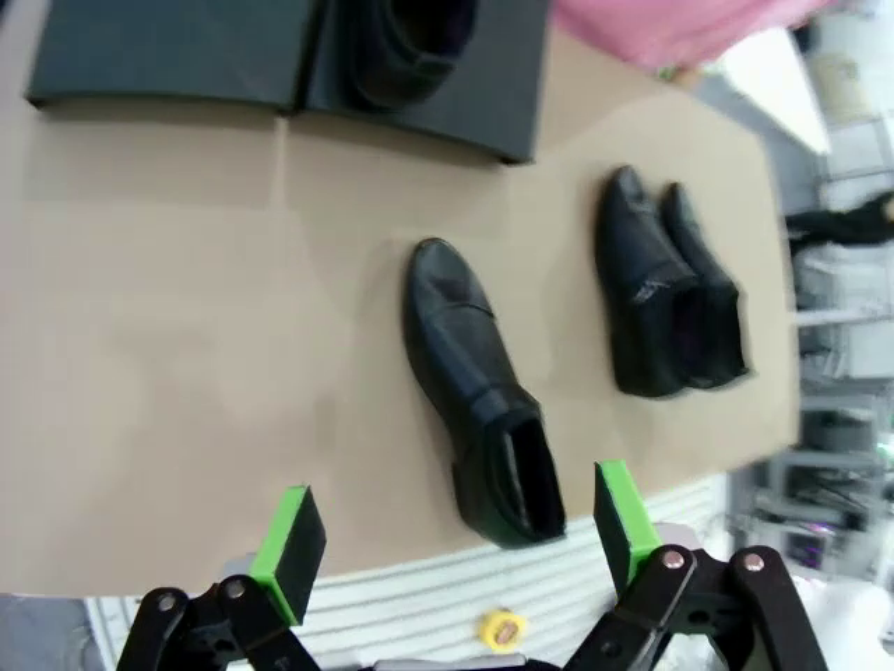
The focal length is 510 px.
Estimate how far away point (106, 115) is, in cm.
31.8
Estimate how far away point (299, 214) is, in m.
0.401
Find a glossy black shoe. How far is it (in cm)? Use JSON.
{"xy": [504, 471], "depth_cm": 37.8}
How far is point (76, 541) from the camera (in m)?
0.297
